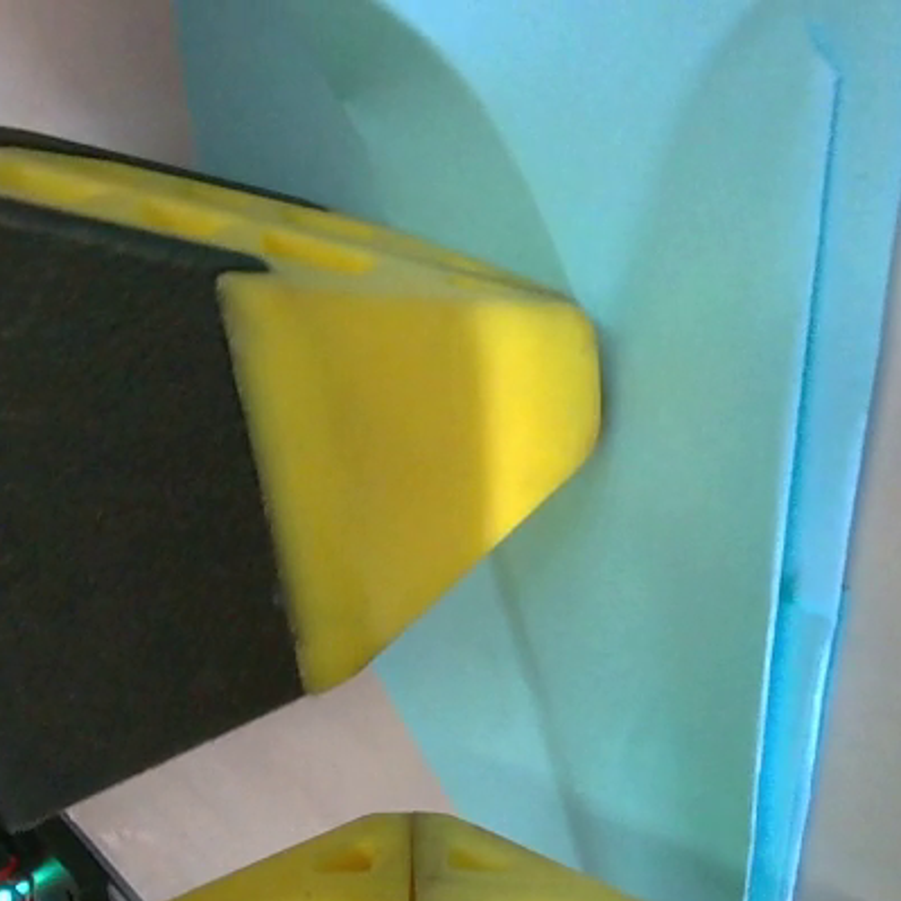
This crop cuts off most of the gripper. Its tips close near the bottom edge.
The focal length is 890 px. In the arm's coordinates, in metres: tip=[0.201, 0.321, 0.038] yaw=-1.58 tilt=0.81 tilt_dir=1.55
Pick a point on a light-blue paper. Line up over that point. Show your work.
Light-blue paper: at (687, 163)
Going straight down, the gripper lands at: (574, 743)
Offset right in the image ≈ 0.006 m
Offset up in the image ≈ 0.067 m
Image right, in the arm's axes = (cos(yaw), sin(yaw)) = (cos(-1.58), sin(-1.58)) = (-0.009, -1.000)
Image up, in the arm's axes = (-sin(yaw), cos(yaw)) = (1.000, -0.009)
Move = offset right × image right + offset up × image up = 0.006 × (-0.009, -1.000) + 0.067 × (1.000, -0.009) = (0.067, -0.007) m
Goal = tip + move = (0.201, 0.321) + (0.067, -0.007) = (0.268, 0.314) m
Distance to move = √(0.067² + (-0.007)²) = 0.067 m
Lined up already (within 0.02 m)? 0.067 ≥ 0.02, so no
